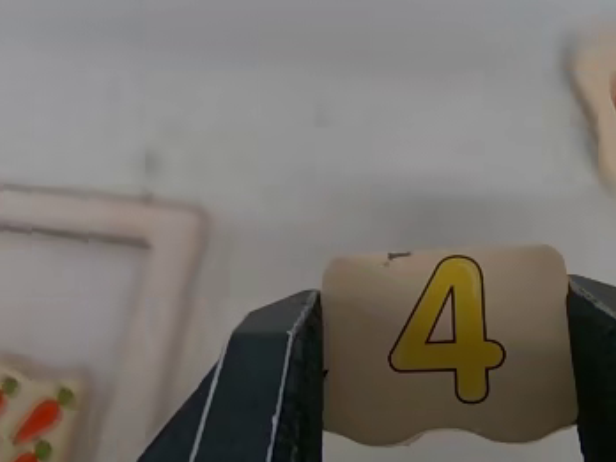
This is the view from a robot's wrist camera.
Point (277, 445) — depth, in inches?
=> 2.5 in.
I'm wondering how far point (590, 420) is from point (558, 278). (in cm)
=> Best guess: 2.0 cm.
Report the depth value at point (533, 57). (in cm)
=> I'd say 15.0 cm.
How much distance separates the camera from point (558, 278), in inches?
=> Close to 3.6 in.
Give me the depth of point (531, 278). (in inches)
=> It's 3.6 in away.
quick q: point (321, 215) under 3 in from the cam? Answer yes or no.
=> No
